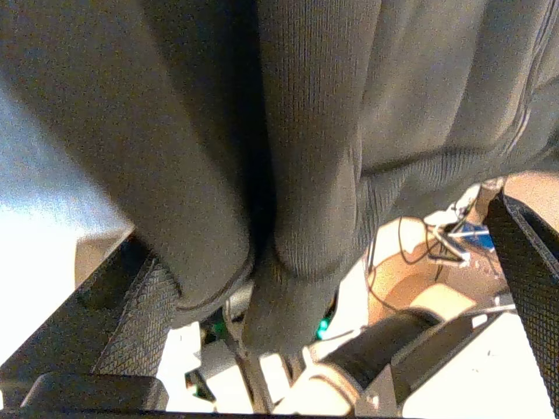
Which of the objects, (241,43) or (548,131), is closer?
(241,43)

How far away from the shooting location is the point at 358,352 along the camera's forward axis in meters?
0.416

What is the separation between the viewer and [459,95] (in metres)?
0.149

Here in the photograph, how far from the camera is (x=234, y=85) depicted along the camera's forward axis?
0.096 m

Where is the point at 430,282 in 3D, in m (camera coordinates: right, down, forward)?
(0.580, 0.284, 1.424)

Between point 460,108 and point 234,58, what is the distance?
0.106 metres

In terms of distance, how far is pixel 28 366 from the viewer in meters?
0.072

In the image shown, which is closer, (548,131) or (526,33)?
(526,33)

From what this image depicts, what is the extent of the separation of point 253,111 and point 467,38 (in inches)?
3.65

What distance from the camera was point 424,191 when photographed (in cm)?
17.3

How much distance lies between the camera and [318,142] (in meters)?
0.086

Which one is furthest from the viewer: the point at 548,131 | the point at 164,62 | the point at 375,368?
the point at 375,368

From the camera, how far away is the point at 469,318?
39.3cm

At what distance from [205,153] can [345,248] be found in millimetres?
49

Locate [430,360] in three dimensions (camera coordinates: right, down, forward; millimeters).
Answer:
(140, 141, 342)

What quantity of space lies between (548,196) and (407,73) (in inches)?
54.85

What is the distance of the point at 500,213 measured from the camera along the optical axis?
0.365ft

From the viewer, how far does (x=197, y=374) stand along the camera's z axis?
0.673m

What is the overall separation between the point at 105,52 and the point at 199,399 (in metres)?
0.683

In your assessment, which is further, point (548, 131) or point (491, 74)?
point (548, 131)

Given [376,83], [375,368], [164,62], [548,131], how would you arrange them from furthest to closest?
1. [375,368]
2. [548,131]
3. [376,83]
4. [164,62]

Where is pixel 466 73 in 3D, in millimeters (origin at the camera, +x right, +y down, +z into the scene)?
(74, -54, 146)

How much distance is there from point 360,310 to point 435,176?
2.143 ft
